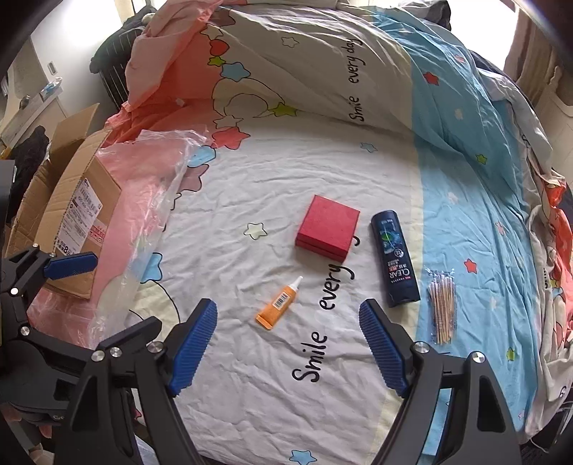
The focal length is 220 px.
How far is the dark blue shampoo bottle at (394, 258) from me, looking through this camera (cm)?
Close to 26.4 cm.

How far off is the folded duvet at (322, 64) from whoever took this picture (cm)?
32.0 cm from the camera.

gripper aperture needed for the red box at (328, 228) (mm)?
Roughly 68 mm.

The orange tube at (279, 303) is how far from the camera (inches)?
Close to 10.1 in.

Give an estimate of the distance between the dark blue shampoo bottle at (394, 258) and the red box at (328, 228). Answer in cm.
9.8 cm

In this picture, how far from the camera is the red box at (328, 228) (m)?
0.274 m from the camera.

